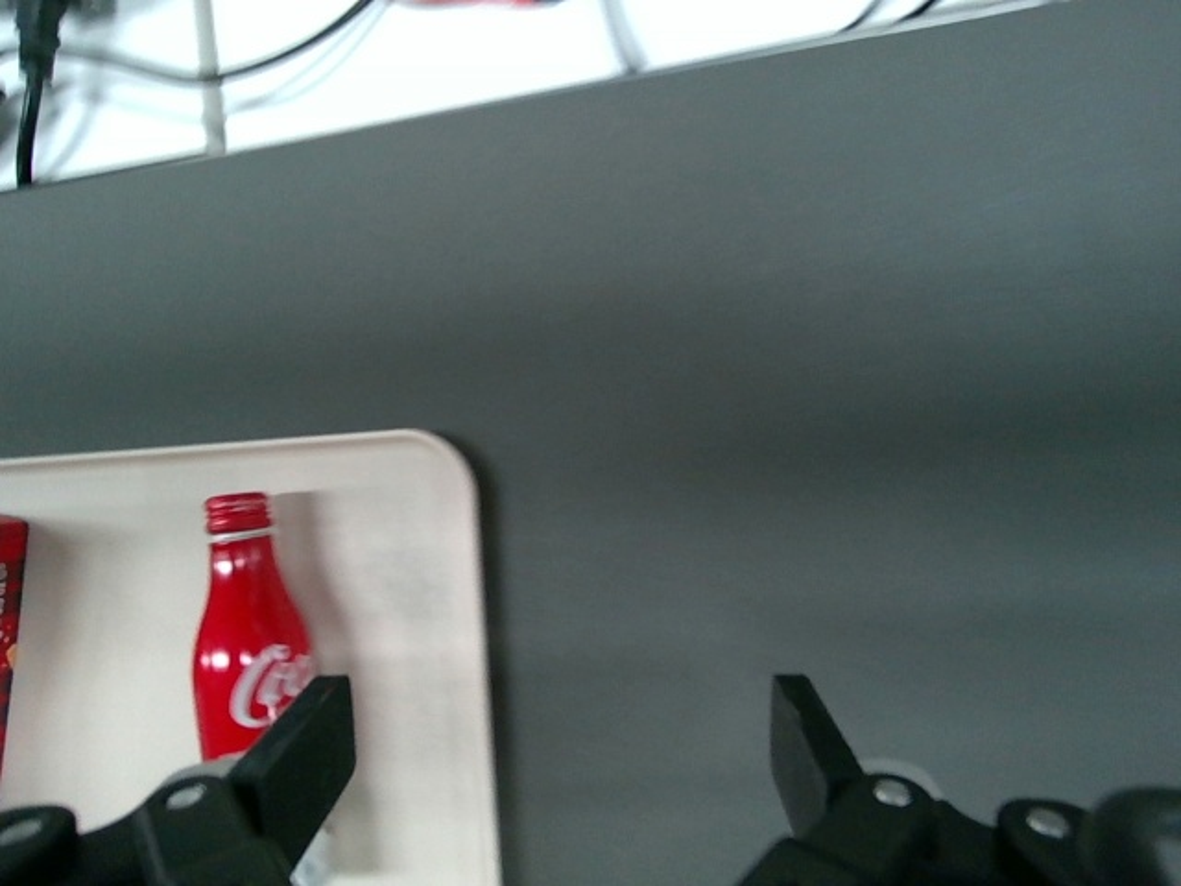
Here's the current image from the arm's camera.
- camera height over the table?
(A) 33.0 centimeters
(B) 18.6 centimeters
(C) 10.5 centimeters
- A
